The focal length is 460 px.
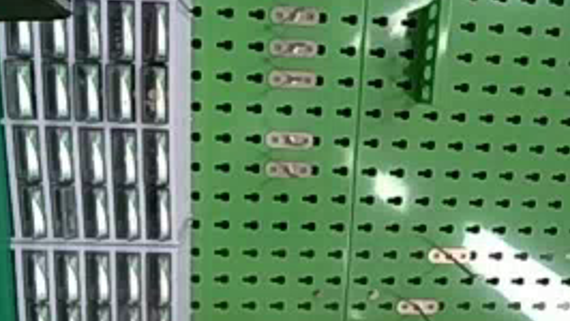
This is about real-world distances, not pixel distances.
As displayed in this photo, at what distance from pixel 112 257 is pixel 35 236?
0.11 meters

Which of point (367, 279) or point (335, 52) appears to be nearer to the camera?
point (335, 52)

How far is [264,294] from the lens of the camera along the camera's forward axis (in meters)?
0.82

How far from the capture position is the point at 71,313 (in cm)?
63.7

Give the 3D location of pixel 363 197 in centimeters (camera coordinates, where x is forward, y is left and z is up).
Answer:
(80.1, -13.6, -6.6)

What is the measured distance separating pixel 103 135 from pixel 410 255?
0.55m

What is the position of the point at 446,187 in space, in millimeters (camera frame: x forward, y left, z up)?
(806, -284, -47)

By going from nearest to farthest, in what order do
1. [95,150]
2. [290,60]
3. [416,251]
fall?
[95,150] < [290,60] < [416,251]

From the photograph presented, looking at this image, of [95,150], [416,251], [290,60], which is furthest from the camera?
[416,251]

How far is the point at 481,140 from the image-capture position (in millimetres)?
797

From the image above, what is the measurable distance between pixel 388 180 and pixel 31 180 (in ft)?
1.80

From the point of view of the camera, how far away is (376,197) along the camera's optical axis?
80.2 cm

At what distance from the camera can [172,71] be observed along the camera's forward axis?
608 millimetres

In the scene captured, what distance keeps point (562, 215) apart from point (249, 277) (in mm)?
578

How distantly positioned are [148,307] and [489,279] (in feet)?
1.97

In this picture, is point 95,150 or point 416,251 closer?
point 95,150

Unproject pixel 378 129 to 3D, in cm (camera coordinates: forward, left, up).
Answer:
(78.5, -15.8, 5.2)

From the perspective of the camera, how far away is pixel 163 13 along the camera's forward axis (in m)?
0.59

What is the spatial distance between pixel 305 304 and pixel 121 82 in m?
0.50

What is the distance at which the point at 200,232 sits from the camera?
2.609ft

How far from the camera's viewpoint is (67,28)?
0.59 metres

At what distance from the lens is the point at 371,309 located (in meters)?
0.83

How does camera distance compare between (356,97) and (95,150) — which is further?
(356,97)
